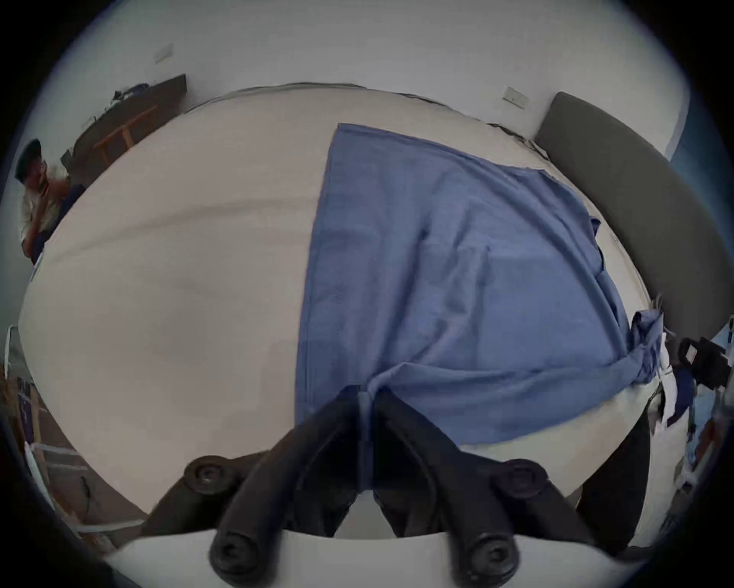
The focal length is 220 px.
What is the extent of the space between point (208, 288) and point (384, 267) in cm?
13.1

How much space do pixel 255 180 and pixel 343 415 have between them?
0.826ft

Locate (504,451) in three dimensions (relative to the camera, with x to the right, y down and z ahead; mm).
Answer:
(102, 116, 113)

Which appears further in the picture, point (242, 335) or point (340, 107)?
point (340, 107)

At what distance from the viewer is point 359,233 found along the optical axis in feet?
0.56

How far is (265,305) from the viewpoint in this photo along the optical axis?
133 millimetres

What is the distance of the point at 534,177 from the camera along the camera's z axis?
342 millimetres

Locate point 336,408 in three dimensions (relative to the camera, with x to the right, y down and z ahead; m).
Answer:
(-0.013, 0.048, 0.083)

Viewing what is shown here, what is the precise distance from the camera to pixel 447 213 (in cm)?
21.2

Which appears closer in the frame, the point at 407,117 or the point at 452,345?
the point at 452,345

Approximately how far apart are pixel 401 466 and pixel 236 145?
0.44 metres

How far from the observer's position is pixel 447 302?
0.15 metres

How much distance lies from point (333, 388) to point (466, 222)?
0.20 m

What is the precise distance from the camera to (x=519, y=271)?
0.18m

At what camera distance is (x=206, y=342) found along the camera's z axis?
0.11 m

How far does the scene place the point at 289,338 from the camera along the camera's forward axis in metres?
0.12

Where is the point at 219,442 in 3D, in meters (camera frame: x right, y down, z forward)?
(-0.082, 0.082, 0.084)

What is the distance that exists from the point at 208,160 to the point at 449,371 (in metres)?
0.41

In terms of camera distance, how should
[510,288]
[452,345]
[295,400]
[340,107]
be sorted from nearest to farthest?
1. [295,400]
2. [452,345]
3. [510,288]
4. [340,107]

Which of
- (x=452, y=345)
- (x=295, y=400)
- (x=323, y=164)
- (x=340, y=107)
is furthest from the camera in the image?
(x=340, y=107)

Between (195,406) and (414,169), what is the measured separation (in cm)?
33.9

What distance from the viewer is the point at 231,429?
0.09m

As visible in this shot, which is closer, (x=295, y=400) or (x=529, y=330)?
(x=295, y=400)
